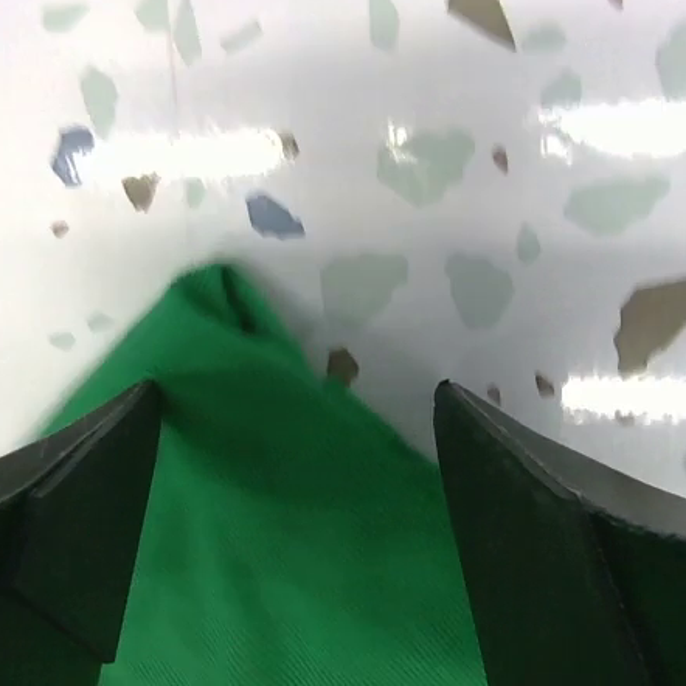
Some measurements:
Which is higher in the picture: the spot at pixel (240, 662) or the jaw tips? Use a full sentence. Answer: The jaw tips are higher in the picture.
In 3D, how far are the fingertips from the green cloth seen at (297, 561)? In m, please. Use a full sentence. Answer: From the fingertips, the distance to the green cloth seen at (297, 561) comes to 0.04 m.
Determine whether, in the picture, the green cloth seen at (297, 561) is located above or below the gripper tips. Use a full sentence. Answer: The green cloth seen at (297, 561) appears below the gripper tips in the picture.
